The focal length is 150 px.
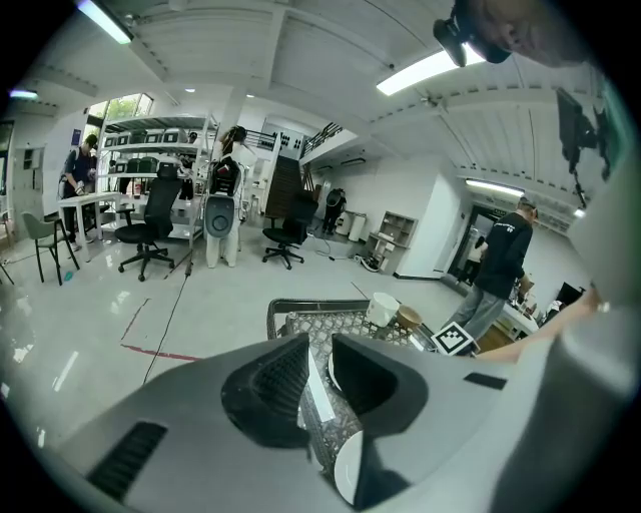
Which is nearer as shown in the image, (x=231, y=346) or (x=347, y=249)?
(x=231, y=346)

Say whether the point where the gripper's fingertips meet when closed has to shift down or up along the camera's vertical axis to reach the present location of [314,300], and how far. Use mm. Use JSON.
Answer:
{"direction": "down", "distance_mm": 98}

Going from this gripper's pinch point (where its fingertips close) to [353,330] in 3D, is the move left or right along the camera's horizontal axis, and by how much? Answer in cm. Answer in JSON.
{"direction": "right", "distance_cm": 10.4}

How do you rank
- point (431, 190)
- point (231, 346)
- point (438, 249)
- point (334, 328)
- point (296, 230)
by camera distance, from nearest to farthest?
point (334, 328) < point (231, 346) < point (296, 230) < point (431, 190) < point (438, 249)

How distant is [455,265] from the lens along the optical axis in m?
3.895

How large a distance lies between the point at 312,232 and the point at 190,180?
2.586 metres

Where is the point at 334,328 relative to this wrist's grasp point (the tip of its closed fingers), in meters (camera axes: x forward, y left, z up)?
(0.343, -0.040, -0.164)

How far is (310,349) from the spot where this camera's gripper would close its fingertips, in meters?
0.314

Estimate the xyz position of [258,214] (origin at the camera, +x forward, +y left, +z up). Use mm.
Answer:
(4006, 1679, 1245)

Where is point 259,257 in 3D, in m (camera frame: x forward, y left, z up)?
(2.291, 0.924, 0.034)

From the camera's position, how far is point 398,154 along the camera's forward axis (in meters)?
2.854

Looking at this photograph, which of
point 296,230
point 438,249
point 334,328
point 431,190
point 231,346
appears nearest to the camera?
point 334,328

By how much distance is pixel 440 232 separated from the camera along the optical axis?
3.046 m

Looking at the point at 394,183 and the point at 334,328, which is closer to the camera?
the point at 334,328

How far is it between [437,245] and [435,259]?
38.7 cm

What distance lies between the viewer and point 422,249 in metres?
3.016

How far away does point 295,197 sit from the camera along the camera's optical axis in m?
2.246

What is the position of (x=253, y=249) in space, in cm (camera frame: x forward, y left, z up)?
(245.6, 110.1, 15.7)

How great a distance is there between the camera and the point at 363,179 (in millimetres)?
4377

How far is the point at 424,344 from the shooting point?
45.8 centimetres

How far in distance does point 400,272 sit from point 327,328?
10.322 feet

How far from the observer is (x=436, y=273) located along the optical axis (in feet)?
12.128

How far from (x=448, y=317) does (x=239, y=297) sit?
10.135ft

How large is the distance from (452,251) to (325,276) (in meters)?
4.119

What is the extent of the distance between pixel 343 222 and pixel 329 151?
2227 mm

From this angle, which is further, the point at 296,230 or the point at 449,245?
the point at 449,245

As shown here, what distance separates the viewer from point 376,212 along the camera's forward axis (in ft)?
12.557
